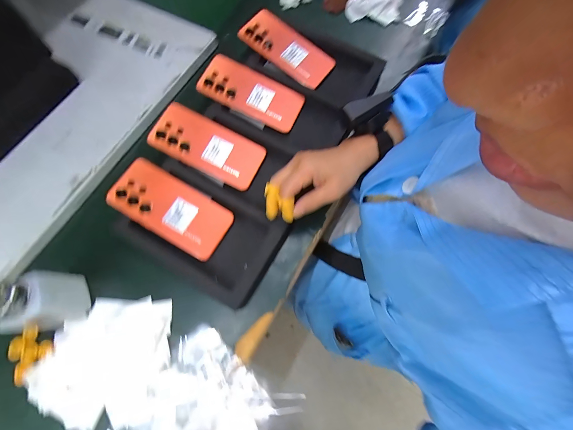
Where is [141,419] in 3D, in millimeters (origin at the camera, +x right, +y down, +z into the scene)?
(-180, 255, 327)

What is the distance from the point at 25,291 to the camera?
0.30m

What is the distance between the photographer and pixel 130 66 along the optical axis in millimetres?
476

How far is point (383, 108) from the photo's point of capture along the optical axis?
352mm

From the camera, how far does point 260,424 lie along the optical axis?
0.32 metres

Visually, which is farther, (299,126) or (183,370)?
(299,126)

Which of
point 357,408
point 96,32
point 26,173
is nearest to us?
point 26,173

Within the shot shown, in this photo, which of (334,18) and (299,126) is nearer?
(299,126)

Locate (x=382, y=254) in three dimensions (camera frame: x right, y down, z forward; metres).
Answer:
(0.094, 0.038, 0.257)

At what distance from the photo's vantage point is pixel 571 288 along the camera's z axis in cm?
12.8

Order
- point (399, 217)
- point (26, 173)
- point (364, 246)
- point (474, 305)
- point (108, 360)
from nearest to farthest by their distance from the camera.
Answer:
point (474, 305) < point (399, 217) < point (364, 246) < point (108, 360) < point (26, 173)

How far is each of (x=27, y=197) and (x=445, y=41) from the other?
103.8 cm

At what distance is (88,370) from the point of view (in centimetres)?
34.1

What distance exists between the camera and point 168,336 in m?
0.36

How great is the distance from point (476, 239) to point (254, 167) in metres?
0.31

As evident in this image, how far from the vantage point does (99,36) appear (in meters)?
0.48

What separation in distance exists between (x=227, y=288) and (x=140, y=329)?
0.14 meters

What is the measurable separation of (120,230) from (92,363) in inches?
6.96

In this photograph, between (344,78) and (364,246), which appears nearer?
(364,246)

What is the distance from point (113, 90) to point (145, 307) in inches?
14.82

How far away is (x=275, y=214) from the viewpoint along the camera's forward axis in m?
0.36

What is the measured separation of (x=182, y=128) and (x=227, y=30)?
341mm

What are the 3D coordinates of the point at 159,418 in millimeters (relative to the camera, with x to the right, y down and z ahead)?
(-158, 254, 327)
